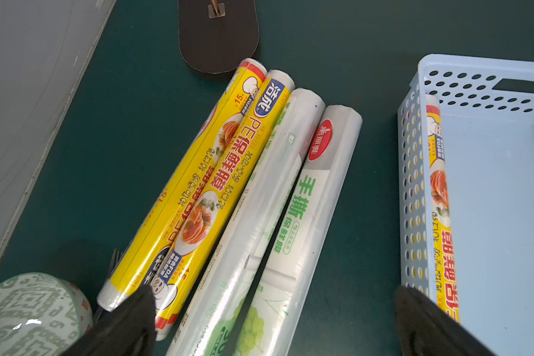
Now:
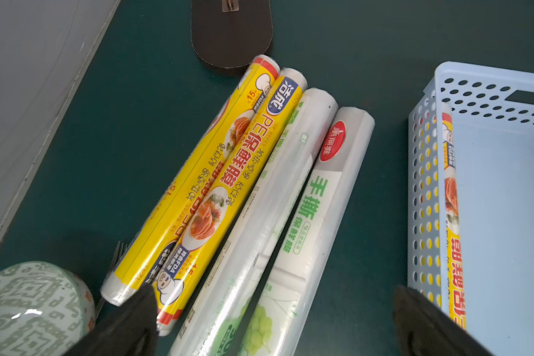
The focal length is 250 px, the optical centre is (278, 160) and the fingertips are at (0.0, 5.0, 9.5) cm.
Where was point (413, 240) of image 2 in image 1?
[404, 235]
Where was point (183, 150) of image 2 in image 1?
[174, 156]
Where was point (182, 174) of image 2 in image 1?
[173, 180]
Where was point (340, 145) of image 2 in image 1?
[327, 143]
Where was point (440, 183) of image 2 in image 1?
[426, 177]
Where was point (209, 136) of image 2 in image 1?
[198, 142]
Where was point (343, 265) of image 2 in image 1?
[336, 263]
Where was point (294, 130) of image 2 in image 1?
[281, 131]
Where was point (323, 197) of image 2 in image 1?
[312, 196]
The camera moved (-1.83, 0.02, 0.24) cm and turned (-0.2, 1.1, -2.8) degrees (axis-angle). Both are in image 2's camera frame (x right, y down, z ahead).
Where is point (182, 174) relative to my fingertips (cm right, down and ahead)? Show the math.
Same point in image 1: (173, 180)
Lens distortion: small
With the camera's turn undone = (173, 180) rotated by (0.2, -1.1, 2.8) degrees = (166, 174)
Parallax in x = 166 − 182 = -16 px
Pixels from centre = 166 − 278 = -112 px
Depth = (focal length × move right − pixels from centre × move ahead) ÷ parallax = (250 × (-1.83) − (-112) × 0.24) ÷ (-16) = (-457.5 − (-26.88)) ÷ (-16) = -430.62 ÷ (-16) = 26.9 cm
Right of the camera ≈ -10.2 cm
Down from the camera ≈ 1.4 cm
From the fingertips = (right, down, depth) − fingertips = (-10.2, 1.4, 26.9) − (0.0, 5.0, 9.5) = (-10.2, -3.6, 17.4) cm
Is that point where the fingertips would close? no
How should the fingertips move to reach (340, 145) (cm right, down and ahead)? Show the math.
Same point in image 1: (327, 143)
Lens distortion: small
With the camera's turn undone = (327, 143) rotated by (0.2, -1.1, 2.8) degrees = (323, 144)
Parallax in x = 323 − 340 = -17 px
Pixels from centre = 323 − 278 = 45 px
Depth = (focal length × move right − pixels from centre × move ahead) ÷ parallax = (250 × (-1.83) − 45 × 0.24) ÷ (-17) = (-457.5 − 10.8) ÷ (-17) = -468.3 ÷ (-17) = 27.5 cm
Right of the camera = (x − centre x) × depth ÷ focal length = (340 − 278) × 27.5 ÷ 250 = 6.8 cm
Down from the camera = (y − centre y) × depth ÷ focal length = (145 − 160) × 27.5 ÷ 250 = -1.6 cm
From the fingertips = (right, down, depth) − fingertips = (6.8, -1.6, 27.5) − (0.0, 5.0, 9.5) = (6.8, -6.6, 18.0) cm
Is that point where the fingertips would close? no
